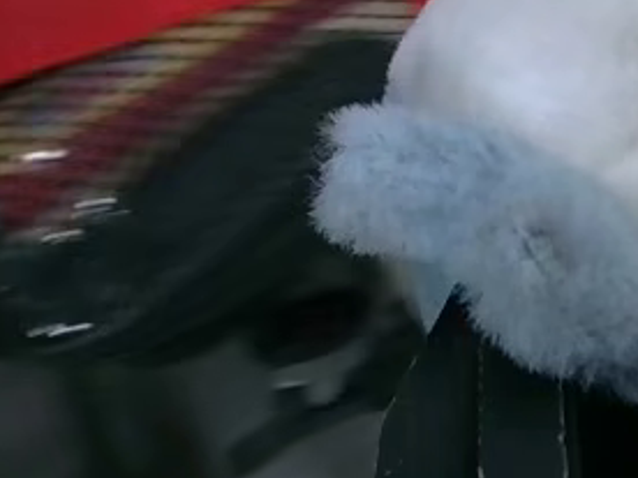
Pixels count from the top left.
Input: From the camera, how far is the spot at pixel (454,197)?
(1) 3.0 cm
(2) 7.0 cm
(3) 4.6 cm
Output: (2) 7.0 cm
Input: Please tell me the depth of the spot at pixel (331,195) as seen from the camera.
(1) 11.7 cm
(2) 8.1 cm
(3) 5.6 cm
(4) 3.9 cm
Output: (2) 8.1 cm
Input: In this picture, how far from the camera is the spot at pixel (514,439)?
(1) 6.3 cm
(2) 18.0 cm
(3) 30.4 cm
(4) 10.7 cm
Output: (1) 6.3 cm
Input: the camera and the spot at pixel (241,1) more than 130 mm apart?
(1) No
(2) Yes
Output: (2) Yes
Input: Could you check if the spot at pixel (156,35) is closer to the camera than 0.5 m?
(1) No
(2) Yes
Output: (2) Yes
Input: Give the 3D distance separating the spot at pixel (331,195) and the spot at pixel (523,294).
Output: 2.1 cm
